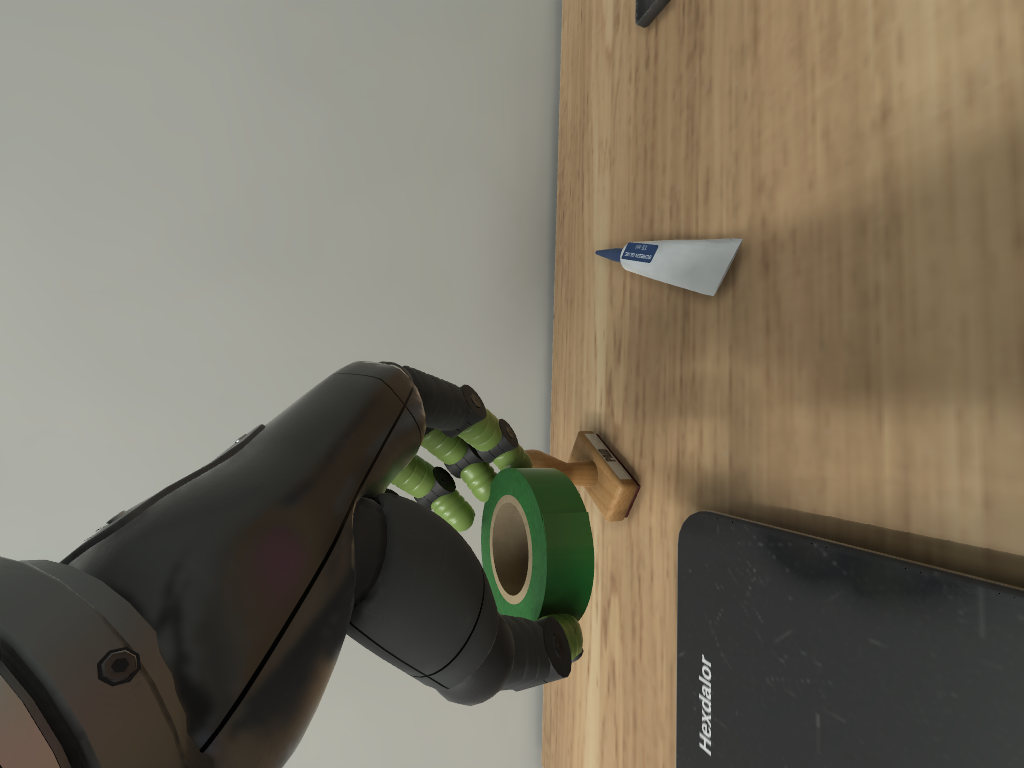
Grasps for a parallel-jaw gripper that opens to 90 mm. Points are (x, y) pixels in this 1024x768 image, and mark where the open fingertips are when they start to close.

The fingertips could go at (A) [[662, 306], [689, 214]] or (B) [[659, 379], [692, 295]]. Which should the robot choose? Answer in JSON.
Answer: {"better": "A", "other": "finger_hits_object"}

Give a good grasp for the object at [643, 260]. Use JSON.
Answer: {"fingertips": [[667, 303], [692, 218]]}

